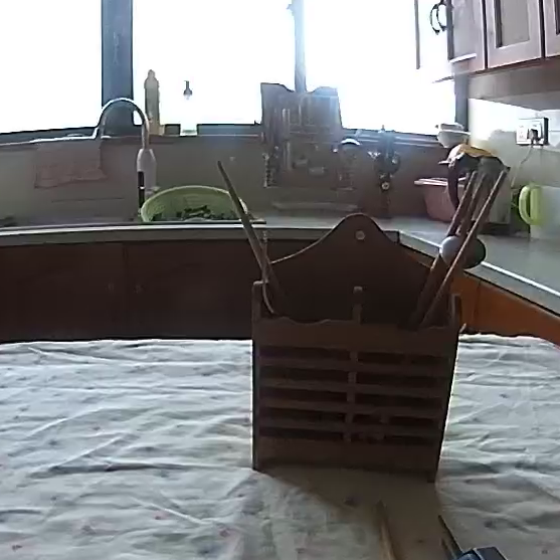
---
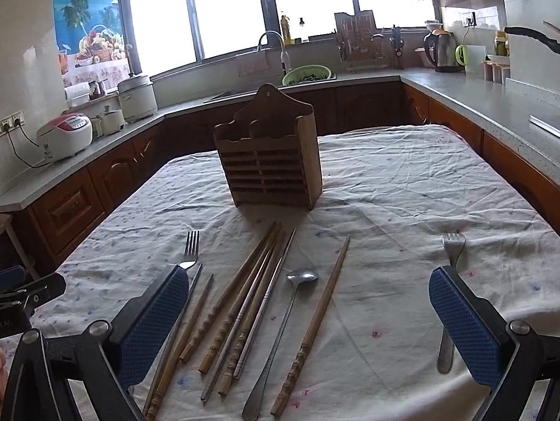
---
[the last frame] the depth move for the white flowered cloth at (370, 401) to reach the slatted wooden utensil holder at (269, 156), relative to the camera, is farther
